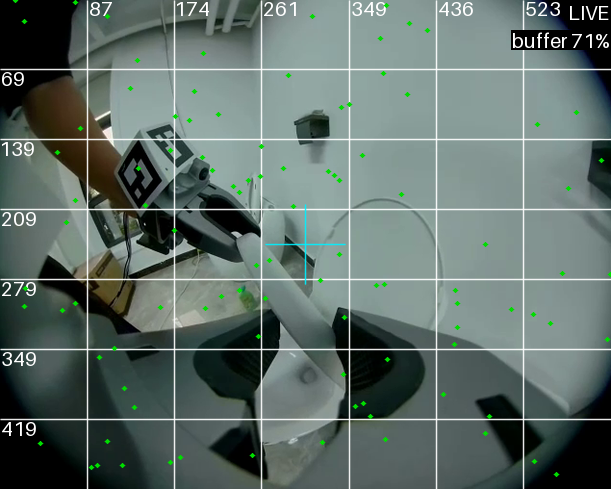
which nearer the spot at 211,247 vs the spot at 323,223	the spot at 211,247
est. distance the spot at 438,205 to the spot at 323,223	66.9 cm
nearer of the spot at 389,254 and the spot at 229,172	the spot at 389,254
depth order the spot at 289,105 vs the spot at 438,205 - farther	the spot at 289,105
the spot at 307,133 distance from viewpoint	61.6 cm
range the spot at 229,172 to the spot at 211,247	166.6 cm
